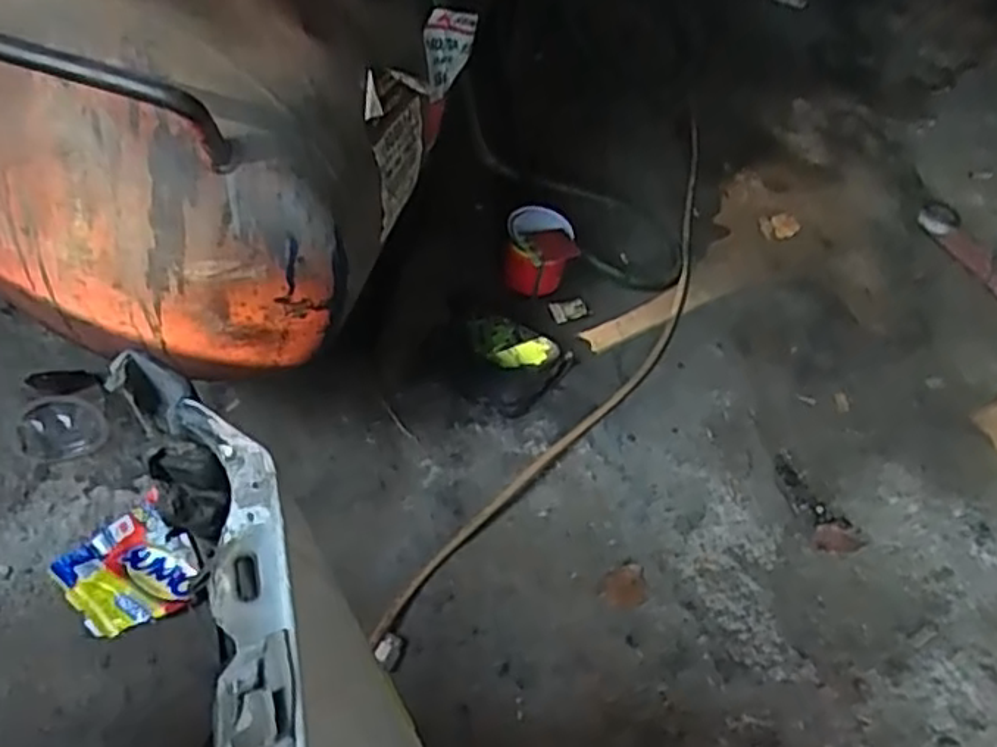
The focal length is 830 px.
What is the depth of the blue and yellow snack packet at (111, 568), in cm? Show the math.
Endpoints: (76, 612), (186, 533)
Physical size ≈ 11.1 cm
Size in pixels = √((186 - 76)² + (612 - 533)²) = 135 px
Distance = focal length × physical size / size in pixels = 830 × 11.1 / 135 = 68.2 cm
